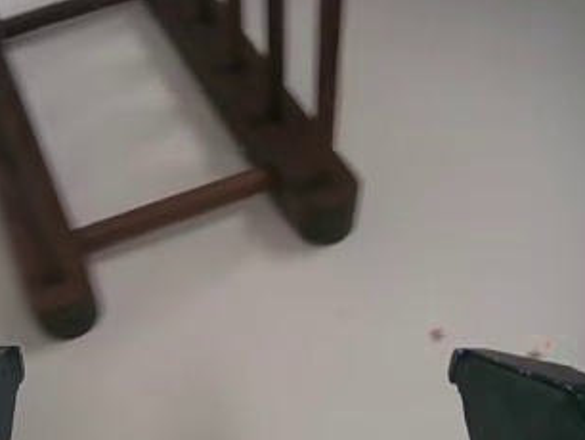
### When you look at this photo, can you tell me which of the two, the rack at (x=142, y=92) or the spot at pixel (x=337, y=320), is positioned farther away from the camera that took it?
Given the rack at (x=142, y=92) and the spot at pixel (x=337, y=320), the farther one from the lens is the rack at (x=142, y=92).

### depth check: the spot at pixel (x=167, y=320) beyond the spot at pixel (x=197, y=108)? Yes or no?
no

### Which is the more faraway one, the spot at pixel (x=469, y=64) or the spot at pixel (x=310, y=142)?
Of the pair the spot at pixel (x=469, y=64) and the spot at pixel (x=310, y=142), the one farther out is the spot at pixel (x=469, y=64).

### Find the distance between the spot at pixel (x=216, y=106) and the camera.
The estimated depth of the spot at pixel (x=216, y=106) from the camera is 0.281 m.

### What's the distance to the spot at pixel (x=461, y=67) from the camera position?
The spot at pixel (x=461, y=67) sits 0.299 m from the camera.

